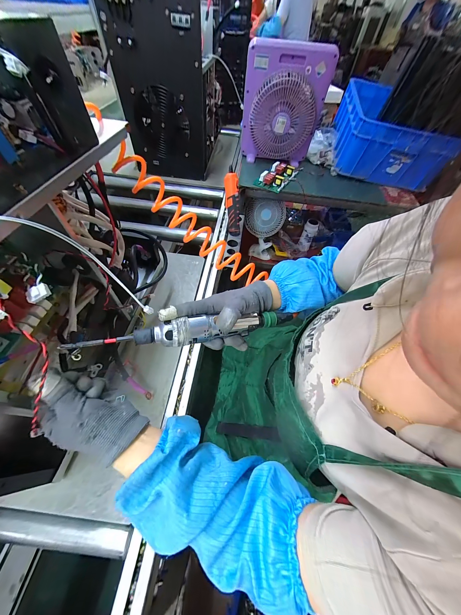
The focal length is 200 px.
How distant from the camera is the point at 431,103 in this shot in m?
0.667

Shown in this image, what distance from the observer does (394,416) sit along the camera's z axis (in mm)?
172

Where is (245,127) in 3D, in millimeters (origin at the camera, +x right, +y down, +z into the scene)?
(62, -753, 849)

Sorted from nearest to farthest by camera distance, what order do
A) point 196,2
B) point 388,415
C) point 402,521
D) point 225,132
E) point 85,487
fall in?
point 402,521, point 388,415, point 85,487, point 196,2, point 225,132

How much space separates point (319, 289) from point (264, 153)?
857 millimetres

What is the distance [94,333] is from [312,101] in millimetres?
1091

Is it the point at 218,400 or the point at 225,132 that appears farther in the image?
the point at 225,132

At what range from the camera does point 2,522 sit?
1.050 ft

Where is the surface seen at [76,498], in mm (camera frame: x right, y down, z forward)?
(-250, 311, 331)

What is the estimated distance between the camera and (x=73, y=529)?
1.063ft

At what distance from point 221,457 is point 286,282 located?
0.913ft

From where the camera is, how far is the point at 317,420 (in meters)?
0.230

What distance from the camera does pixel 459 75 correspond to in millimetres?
604

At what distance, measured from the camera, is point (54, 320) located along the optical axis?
0.357 meters

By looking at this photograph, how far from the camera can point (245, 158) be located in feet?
3.126

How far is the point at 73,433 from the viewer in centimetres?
22.5

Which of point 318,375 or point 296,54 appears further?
point 296,54

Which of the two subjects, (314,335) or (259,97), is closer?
(314,335)

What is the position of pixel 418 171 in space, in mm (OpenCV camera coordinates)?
(767, -555, 831)

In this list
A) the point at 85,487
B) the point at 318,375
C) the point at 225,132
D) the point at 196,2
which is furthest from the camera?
the point at 225,132

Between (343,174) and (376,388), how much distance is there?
102.8 centimetres

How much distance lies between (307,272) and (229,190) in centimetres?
48.3

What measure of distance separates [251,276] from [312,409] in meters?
0.294
